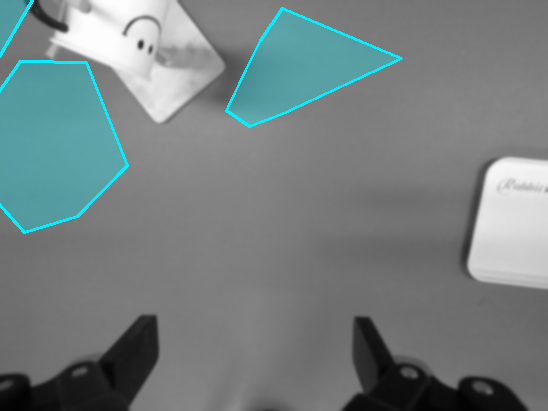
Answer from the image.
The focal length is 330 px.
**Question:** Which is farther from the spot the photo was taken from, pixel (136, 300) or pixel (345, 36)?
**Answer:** Pixel (136, 300)

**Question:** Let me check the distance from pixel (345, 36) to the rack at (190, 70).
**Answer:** 0.268 m

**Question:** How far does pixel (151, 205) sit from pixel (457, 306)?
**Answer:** 0.607 m

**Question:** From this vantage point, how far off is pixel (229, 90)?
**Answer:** 0.579 m

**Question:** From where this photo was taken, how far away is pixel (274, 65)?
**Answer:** 0.566 m

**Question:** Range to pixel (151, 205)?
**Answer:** 0.627 m

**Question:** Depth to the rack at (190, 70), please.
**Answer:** 0.570 m

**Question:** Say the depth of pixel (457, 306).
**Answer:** 0.617 m

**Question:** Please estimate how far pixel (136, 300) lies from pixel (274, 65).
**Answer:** 0.521 m

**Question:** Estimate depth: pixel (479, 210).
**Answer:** 0.578 m

